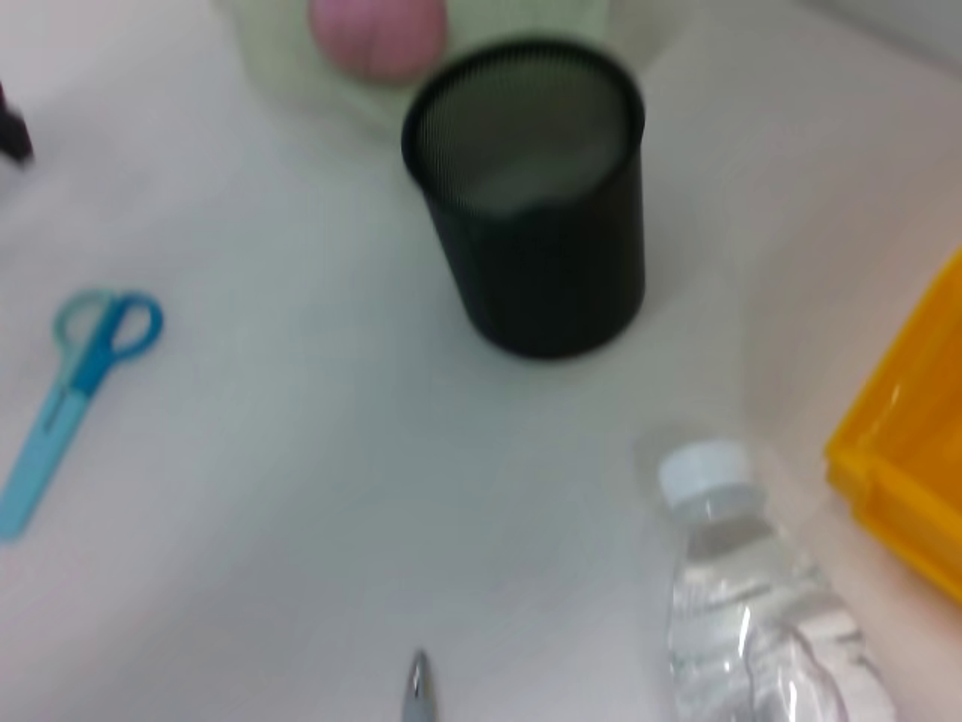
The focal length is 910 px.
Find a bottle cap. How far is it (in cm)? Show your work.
Location: (702, 467)
Endpoints: (660, 483), (748, 454)
Size in the image = √((748 - 660)² + (483 - 454)²) = 93 px
Actual size ≈ 3.3 cm
Depth = focal length × actual size / size in the image = 910 × 3.3 / 93 = 32.3 cm
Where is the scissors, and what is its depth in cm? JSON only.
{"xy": [92, 354], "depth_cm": 40.8}
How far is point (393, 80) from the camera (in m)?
0.453
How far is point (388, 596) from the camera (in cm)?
33.5
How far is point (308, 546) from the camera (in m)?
0.351
